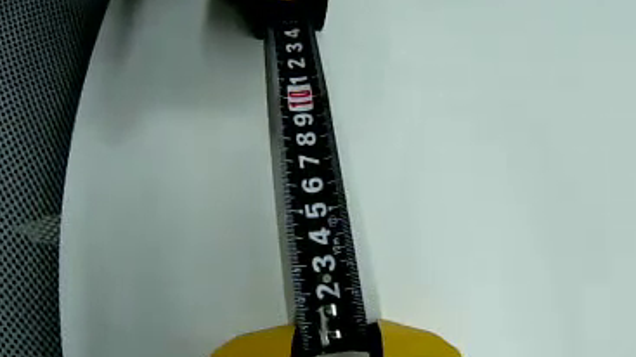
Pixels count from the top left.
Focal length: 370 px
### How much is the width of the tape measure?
0.024 m

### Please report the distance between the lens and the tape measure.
0.106 m

